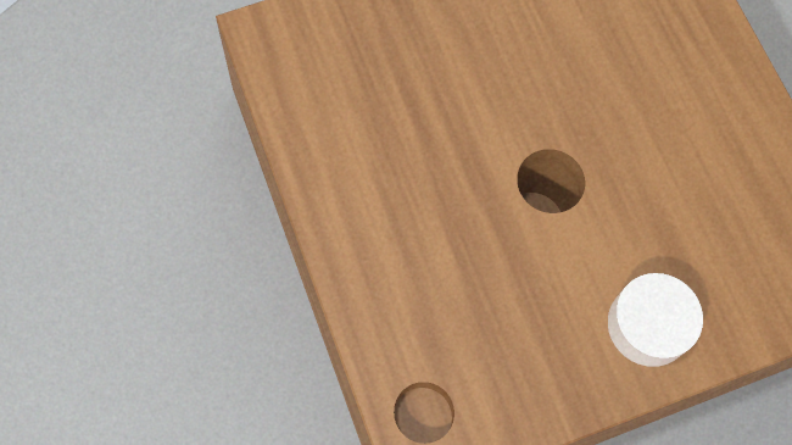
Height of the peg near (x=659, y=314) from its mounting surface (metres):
0.011 meters
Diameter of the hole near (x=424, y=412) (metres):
0.015 meters
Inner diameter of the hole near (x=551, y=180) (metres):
0.018 meters
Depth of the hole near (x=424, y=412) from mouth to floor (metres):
0.008 meters
